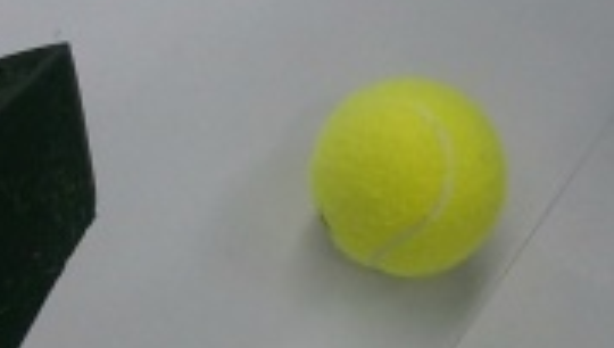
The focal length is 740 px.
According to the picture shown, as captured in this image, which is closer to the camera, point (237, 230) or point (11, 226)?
point (11, 226)

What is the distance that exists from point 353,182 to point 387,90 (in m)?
0.033

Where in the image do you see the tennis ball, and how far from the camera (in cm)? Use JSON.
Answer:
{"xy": [411, 175], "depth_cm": 22.1}

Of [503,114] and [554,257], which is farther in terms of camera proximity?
[503,114]

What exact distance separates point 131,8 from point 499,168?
188mm

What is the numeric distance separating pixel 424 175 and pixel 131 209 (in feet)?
0.374

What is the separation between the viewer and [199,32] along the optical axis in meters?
0.331

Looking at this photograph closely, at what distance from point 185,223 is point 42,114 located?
0.191 meters

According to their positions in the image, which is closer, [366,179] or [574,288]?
[366,179]

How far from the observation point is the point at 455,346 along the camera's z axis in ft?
0.831

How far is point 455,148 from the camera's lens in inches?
8.85

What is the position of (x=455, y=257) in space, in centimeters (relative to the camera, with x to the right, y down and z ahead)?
(4.8, 2.7, 23.7)

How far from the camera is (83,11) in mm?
333

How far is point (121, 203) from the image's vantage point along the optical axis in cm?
27.8

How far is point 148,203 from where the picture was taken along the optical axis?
0.916 ft

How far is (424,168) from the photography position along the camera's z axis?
0.726ft

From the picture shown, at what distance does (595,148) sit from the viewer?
310 mm

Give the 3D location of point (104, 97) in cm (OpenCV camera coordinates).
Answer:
(-8.1, -3.1, 30.6)
